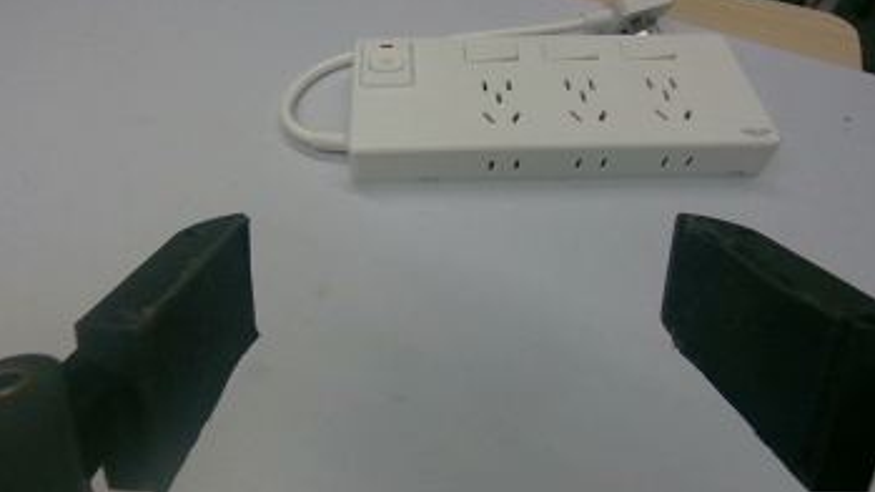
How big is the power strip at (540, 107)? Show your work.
Actual size ~ 20.9 cm
Edges: (351, 111), (760, 104)
Apparent size = sqrt((760 - 351)**2 + (111 - 104)**2) = 409 px
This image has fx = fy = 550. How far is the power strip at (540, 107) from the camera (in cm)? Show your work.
Distance from the camera = focal length * actual size / apparent size = 550 * 20.9 / 409 = 28.1 cm
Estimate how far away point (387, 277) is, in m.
0.247
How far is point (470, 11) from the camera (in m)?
0.365
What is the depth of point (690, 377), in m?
0.220
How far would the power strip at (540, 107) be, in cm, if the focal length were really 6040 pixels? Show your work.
Distance from the camera = focal length * actual size / apparent size = 6040 * 20.9 / 409 = 308.6 cm
